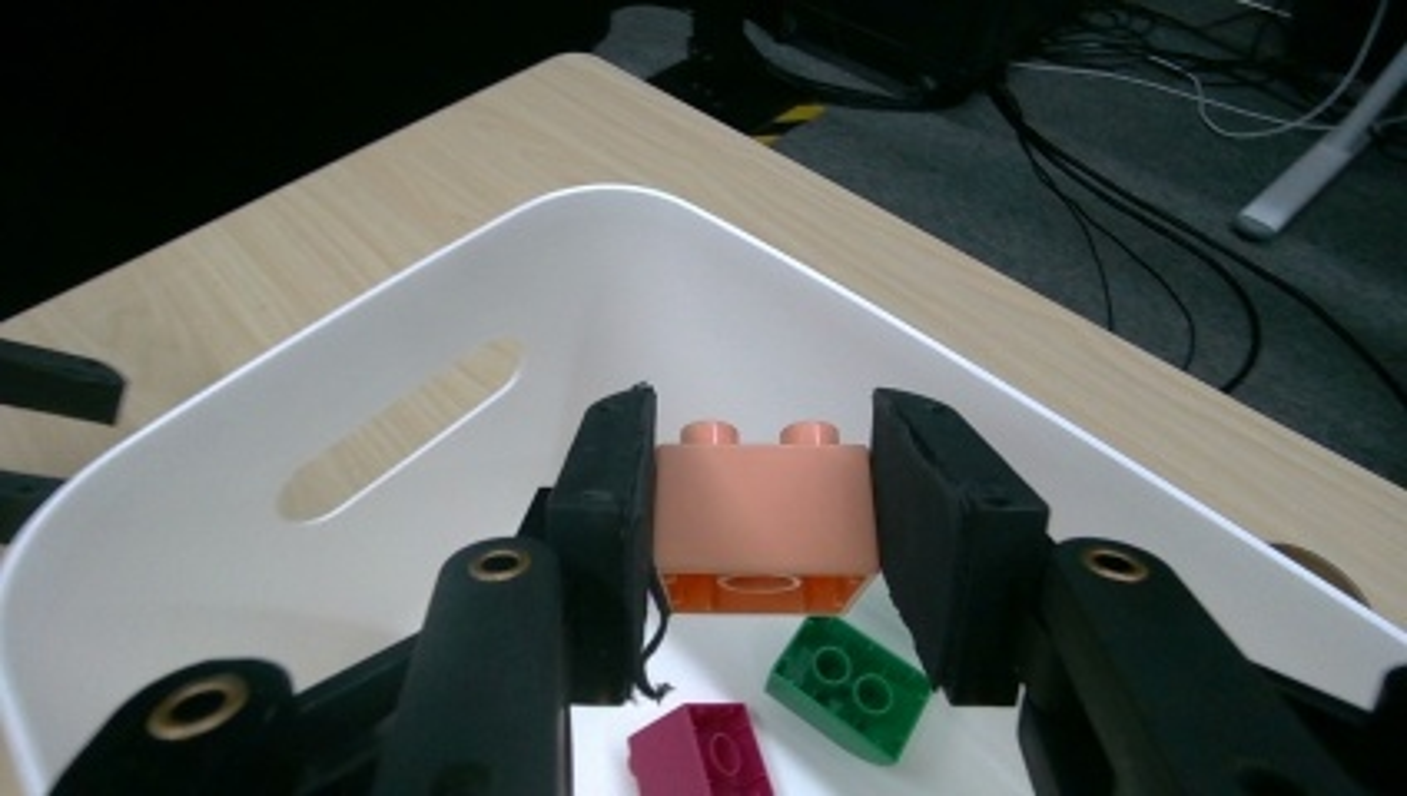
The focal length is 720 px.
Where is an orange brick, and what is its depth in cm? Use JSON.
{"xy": [764, 499], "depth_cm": 10.0}
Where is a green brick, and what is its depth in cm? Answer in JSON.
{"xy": [847, 688], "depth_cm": 24.0}
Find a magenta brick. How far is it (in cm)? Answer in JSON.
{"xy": [708, 751], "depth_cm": 23.2}
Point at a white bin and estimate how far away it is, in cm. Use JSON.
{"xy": [336, 548], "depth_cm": 21.9}
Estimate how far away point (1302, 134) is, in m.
1.553
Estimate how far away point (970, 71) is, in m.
1.539
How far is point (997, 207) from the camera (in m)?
1.409
